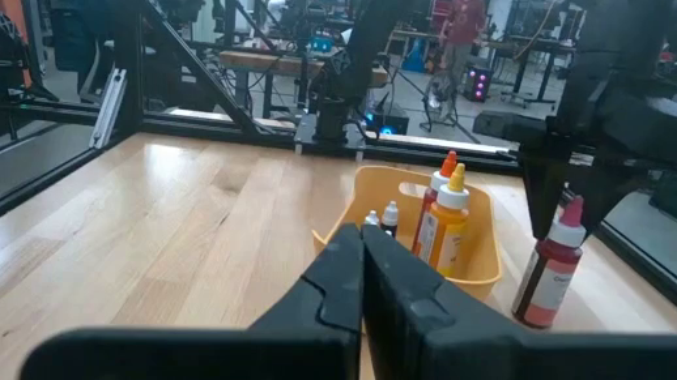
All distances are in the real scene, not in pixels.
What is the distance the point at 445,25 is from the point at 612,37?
147.80 inches

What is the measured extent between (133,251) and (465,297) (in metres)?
0.41

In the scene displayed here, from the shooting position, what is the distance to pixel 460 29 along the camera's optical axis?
3785 mm

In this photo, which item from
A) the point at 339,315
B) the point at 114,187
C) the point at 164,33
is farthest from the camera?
the point at 164,33

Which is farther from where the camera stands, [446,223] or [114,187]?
[114,187]

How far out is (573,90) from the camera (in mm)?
346

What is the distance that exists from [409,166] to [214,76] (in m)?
0.37

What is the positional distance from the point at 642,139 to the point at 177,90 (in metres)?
0.75

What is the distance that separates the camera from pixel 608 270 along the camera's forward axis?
1.645 ft

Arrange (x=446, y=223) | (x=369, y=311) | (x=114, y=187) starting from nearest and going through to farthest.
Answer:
1. (x=369, y=311)
2. (x=446, y=223)
3. (x=114, y=187)

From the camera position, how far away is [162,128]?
749 mm

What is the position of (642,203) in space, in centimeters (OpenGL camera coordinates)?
(228.8, -9.7, -334.3)

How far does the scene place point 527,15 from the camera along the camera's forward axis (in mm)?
3770

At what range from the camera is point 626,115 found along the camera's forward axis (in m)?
0.31

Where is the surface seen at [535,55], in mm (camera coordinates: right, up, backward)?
(1798, 1238, -3980)

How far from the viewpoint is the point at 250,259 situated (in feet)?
1.39

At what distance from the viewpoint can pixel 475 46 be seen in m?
3.87

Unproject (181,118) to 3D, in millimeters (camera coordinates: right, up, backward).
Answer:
(-298, 136, -784)

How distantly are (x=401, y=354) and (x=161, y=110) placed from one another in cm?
82.8

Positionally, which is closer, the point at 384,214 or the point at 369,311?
the point at 369,311

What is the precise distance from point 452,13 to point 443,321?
411.1cm

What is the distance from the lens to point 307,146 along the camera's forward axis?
2.435 ft
